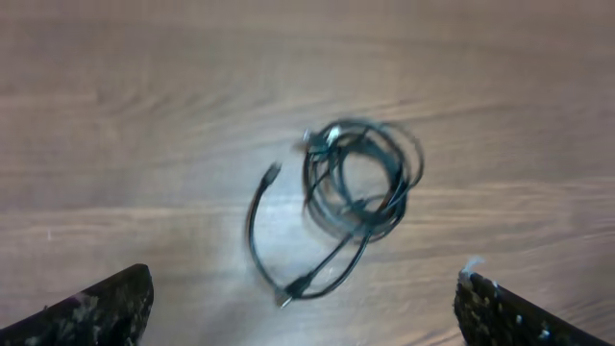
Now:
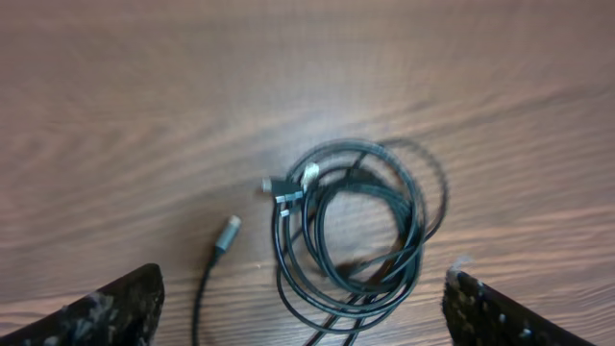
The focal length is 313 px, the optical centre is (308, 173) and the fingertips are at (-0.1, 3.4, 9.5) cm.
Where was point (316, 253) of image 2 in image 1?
[339, 189]
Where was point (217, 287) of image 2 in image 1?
[264, 212]
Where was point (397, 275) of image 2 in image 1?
[390, 210]
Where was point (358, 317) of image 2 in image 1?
[366, 233]
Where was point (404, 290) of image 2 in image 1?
[395, 220]
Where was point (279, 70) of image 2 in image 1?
[313, 68]
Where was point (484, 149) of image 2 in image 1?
[448, 135]
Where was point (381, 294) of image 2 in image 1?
[379, 225]
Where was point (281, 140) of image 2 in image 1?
[311, 114]
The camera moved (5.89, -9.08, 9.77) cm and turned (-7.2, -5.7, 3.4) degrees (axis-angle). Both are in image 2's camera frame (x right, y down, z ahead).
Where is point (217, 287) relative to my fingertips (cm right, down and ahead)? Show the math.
Match in image 1: (264, 212)
Lens distortion: small
Corrected for the turn = (264, 212) rotated by (7.2, 5.7, -3.4) degrees = (297, 174)
Parallax in y = 174 - 287 = -113 px
Pixels from centre = 174 - 173 = 1 px
Depth = (focal length * move down - pixels from centre * move ahead) / parallax = (313 * (-9.08) - 1 * 9.77) / (-113) = (-2842.04 - 9.77) / (-113) = -2851.81 / (-113) = 25.2 cm
Right of the camera = (x - centre x) * depth / focal length = (217 - 308) * 25.2 / 313 = -7.3 cm
Down from the camera = (y - centre y) * depth / focal length = (287 - 173) * 25.2 / 313 = 9.2 cm
From the fingertips = (right, down, depth) - fingertips = (-7.3, 9.2, 25.2) - (-0.1, 3.4, 9.5) = (-7.2, 5.8, 15.7) cm
If I closed now, would that point be between the fingertips? no
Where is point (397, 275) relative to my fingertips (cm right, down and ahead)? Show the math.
Match in image 1: (390, 210)
Lens distortion: small
Corrected for the turn = (390, 210) rotated by (7.2, 5.7, -3.4) degrees = (425, 165)
Parallax in y = 165 - 275 = -110 px
Pixels from centre = 165 - 173 = -8 px
Depth = (focal length * move down - pixels from centre * move ahead) / parallax = (313 * (-9.08) - (-8) * 9.77) / (-110) = (-2842.04 - (-78.16)) / (-110) = -2763.88 / (-110) = 25.1 cm
Right of the camera = (x - centre x) * depth / focal length = (397 - 308) * 25.1 / 313 = 7.1 cm
Down from the camera = (y - centre y) * depth / focal length = (275 - 173) * 25.1 / 313 = 8.2 cm
From the fingertips = (right, down, depth) - fingertips = (7.1, 8.2, 25.1) - (-0.1, 3.4, 9.5) = (7.2, 4.8, 15.6) cm
If I closed now, would that point be between the fingertips? no
